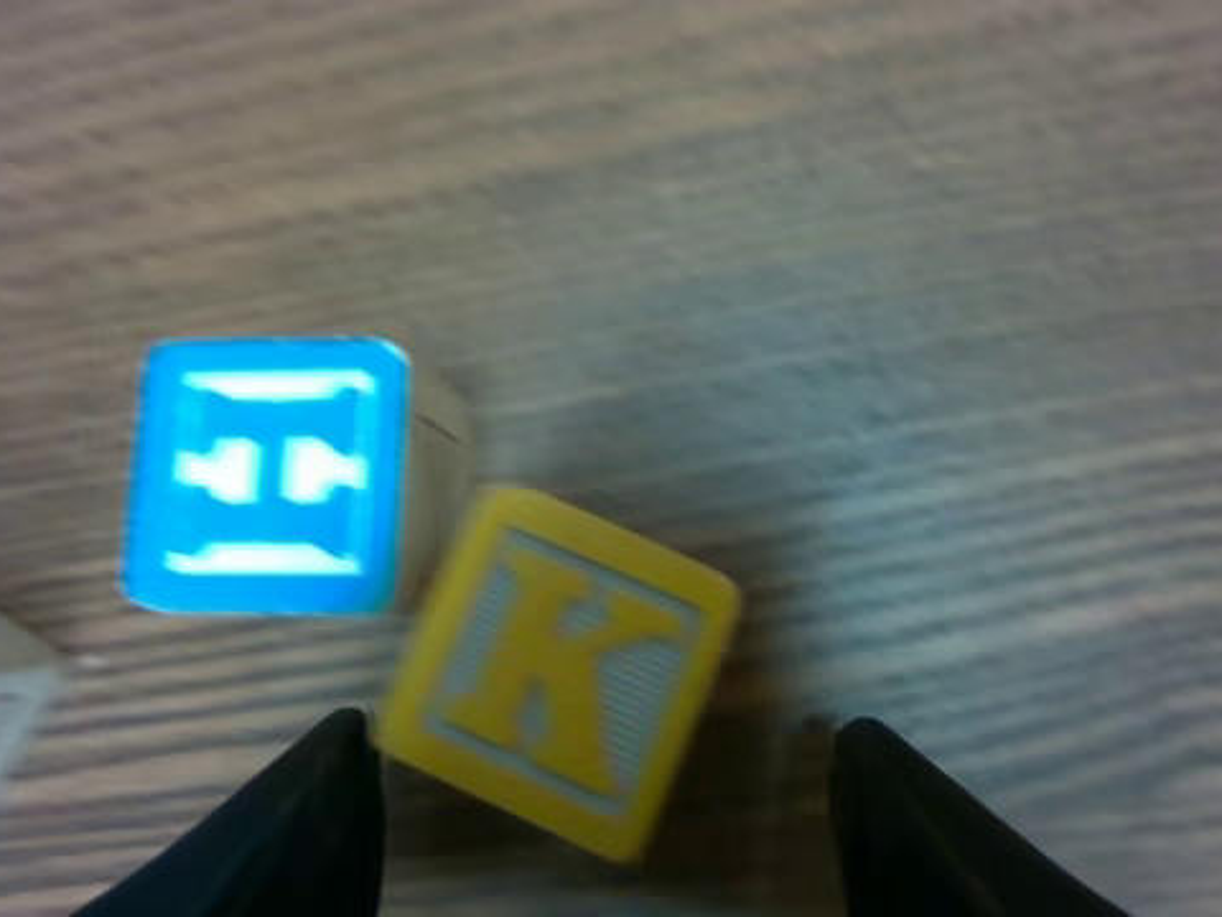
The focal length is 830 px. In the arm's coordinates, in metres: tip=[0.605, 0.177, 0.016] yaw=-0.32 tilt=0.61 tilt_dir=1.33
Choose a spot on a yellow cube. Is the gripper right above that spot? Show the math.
Yellow cube: pixel (551, 689)
Where the gripper would land: (629, 758)
Offset right in the picture ≈ -0.007 m
Offset up in the picture ≈ 0.009 m
Picture right, in the arm's axes = (cos(yaw), sin(yaw)) = (cos(-0.32), sin(-0.32)) = (0.949, -0.315)
Picture up, in the arm's axes = (-sin(yaw), cos(yaw)) = (0.315, 0.949)
Move = offset right · picture right + offset up · picture up = -0.007 · (0.949, -0.315) + 0.009 · (0.315, 0.949) = (-0.004, 0.011) m
New position = tip + move = (0.605, 0.177) + (-0.004, 0.011) = (0.601, 0.188) m
Distance to move = √((-0.004)² + 0.011²) = 0.012 m
Lined up (within 0.02 m)? 0.012 < 0.02, so yes
